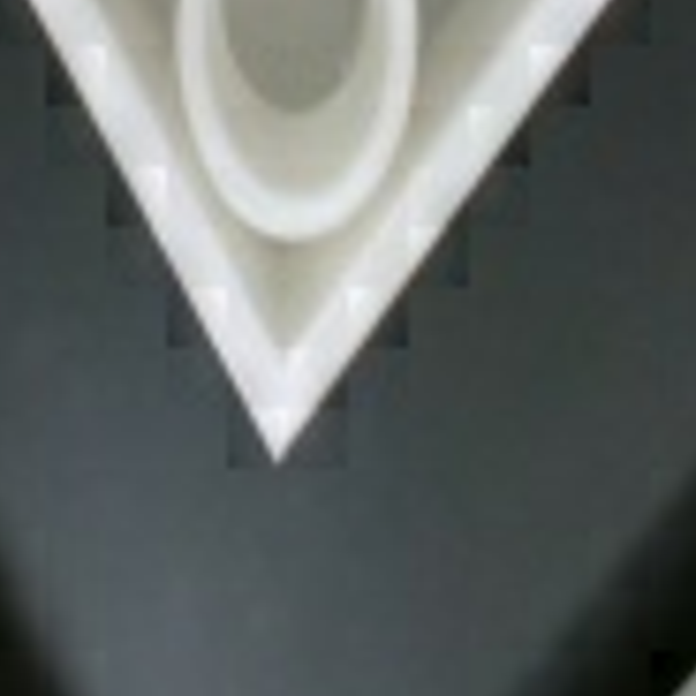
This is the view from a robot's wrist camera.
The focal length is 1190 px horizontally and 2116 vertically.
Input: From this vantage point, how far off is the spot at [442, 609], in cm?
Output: Approximately 21.2cm
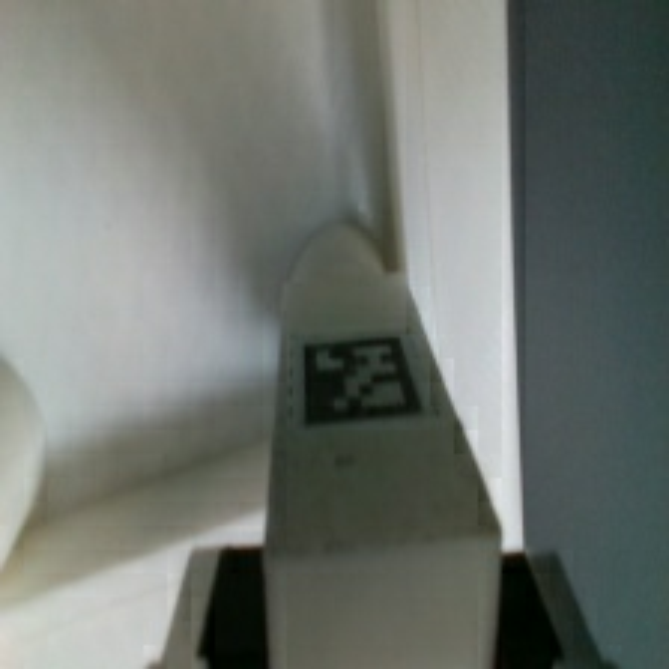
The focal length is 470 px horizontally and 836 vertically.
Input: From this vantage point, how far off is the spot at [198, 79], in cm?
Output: Approximately 13.2cm
